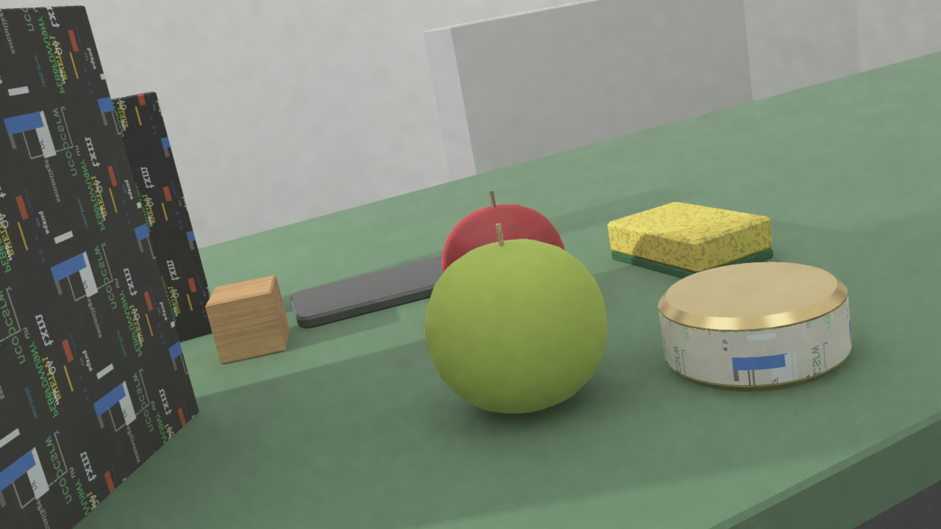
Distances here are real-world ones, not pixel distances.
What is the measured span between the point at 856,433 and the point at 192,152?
8.663 feet

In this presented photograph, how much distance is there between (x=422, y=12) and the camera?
2.81m

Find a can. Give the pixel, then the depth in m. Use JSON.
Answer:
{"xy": [756, 326], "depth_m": 0.381}

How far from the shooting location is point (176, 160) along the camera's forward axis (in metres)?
2.75

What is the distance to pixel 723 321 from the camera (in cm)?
38.8

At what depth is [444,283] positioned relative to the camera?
1.308 feet

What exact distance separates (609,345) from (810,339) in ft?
0.38

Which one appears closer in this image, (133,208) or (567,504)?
(567,504)

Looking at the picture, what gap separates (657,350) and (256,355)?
0.25 meters

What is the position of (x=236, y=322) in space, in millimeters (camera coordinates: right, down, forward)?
(-144, 35, 549)

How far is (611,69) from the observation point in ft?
7.24

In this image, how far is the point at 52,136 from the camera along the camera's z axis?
397mm

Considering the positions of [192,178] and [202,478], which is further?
[192,178]

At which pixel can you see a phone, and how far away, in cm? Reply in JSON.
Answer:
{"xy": [366, 293], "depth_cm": 62.2}

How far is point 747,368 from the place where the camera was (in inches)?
15.23

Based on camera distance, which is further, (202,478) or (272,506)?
(202,478)

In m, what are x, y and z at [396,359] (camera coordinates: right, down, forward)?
(-0.042, 0.054, 0.510)

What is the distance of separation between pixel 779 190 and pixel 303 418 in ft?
1.49

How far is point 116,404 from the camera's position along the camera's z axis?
0.42 metres
